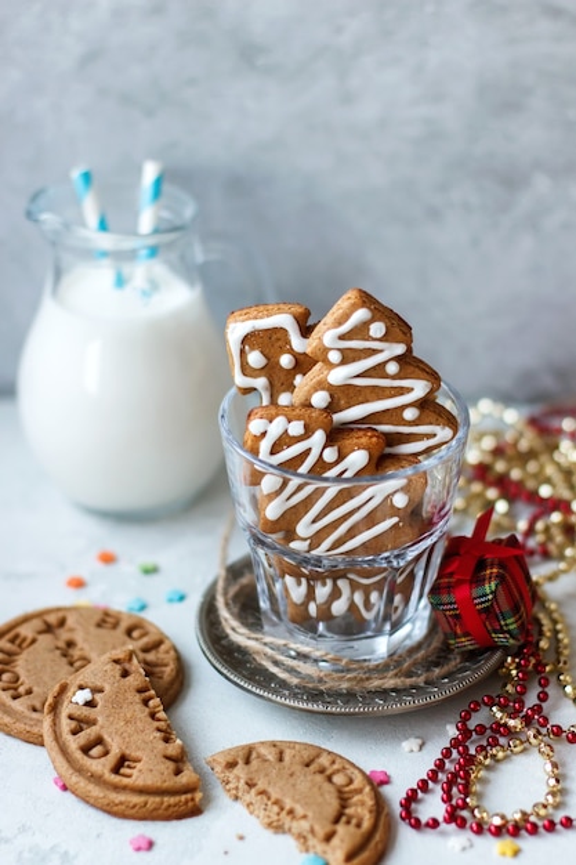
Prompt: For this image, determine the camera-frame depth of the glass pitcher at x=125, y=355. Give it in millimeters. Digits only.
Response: 721

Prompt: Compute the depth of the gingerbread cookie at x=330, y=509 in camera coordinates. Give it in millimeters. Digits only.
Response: 612

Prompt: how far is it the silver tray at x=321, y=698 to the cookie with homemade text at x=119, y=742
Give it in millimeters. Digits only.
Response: 76

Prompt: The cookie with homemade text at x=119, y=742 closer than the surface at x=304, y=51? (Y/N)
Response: Y

